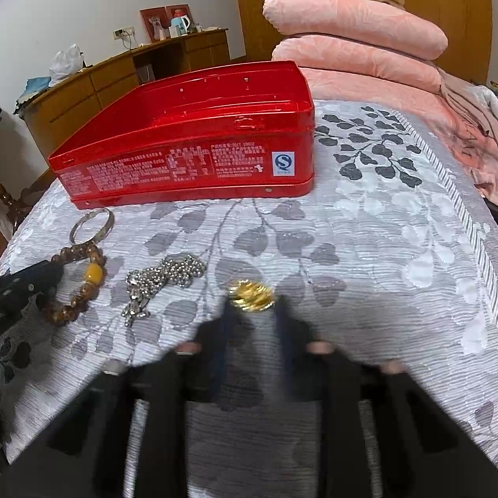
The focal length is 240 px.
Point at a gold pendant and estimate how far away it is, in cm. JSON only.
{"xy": [251, 295], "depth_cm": 12.6}
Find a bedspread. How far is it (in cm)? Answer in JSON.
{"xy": [398, 262], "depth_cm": 13.2}
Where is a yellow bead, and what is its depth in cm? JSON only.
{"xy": [93, 274], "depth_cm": 14.2}
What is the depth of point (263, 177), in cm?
16.5
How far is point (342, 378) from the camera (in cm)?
6.2
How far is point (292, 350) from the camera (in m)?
0.079
